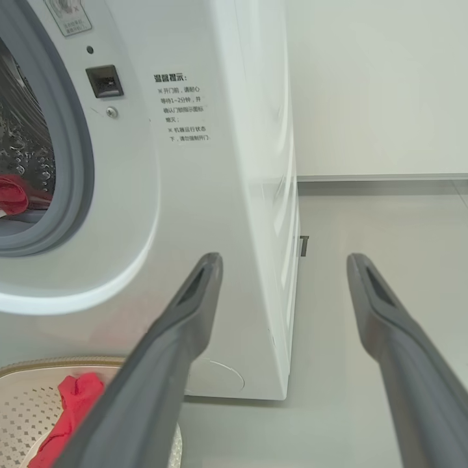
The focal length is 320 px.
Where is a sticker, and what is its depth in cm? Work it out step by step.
Pixel: (184, 127)
Endpoints: (160, 110), (208, 106)
Span in the image = sqrt((208 - 160)**2 + (110 - 106)**2) = 48 px
Actual span ~ 3.4 cm
Distance from the camera = focal length * actual span / span in the image = 320 * 3.4 / 48 = 22.7 cm
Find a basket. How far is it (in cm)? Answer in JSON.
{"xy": [8, 410], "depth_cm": 42.1}
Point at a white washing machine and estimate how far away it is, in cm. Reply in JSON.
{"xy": [112, 98], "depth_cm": 23.4}
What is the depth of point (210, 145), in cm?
23.2
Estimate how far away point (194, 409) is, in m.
0.500
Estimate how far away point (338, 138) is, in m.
0.828
